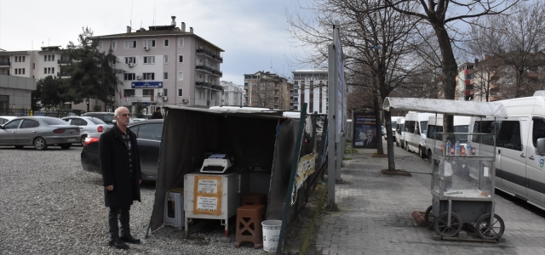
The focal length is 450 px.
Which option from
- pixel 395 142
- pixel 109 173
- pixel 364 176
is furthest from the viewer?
pixel 395 142

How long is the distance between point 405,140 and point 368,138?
9.23m

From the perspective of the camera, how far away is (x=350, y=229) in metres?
8.05

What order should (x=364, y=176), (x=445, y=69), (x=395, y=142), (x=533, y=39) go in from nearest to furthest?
(x=445, y=69)
(x=364, y=176)
(x=533, y=39)
(x=395, y=142)

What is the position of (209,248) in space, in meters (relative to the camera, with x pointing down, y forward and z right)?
(1.69, 6.29, -0.87)

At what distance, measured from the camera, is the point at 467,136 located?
8195mm

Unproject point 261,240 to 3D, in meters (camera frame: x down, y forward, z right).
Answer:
(1.63, 6.56, -0.15)

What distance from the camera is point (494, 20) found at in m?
24.8

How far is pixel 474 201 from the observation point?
7.28 meters

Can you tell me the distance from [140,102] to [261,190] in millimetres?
68000

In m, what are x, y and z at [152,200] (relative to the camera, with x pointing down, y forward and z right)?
(1.50, 9.36, -2.49)

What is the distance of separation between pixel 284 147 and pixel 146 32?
73.2 metres

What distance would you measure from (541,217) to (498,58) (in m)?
27.7

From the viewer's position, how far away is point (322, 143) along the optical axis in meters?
12.9

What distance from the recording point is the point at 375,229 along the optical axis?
26.2ft

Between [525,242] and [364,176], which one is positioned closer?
[525,242]

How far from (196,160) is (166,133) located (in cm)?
120

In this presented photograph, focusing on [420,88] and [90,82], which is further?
[90,82]

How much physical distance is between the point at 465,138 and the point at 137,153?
223 inches

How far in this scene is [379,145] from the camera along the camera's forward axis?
2539 centimetres

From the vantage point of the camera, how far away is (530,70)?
1348 inches

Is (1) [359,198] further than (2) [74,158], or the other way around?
(2) [74,158]

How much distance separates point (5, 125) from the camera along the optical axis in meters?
19.7
